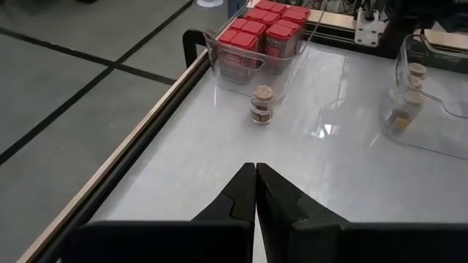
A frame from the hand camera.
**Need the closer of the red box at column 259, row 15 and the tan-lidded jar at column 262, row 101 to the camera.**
Closer: the tan-lidded jar

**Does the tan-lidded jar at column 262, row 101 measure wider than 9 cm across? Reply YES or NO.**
NO

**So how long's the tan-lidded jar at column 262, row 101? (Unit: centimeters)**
I'd guess 6.5 cm.

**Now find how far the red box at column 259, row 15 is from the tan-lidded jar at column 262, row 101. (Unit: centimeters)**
Around 22.5 cm, point to point.

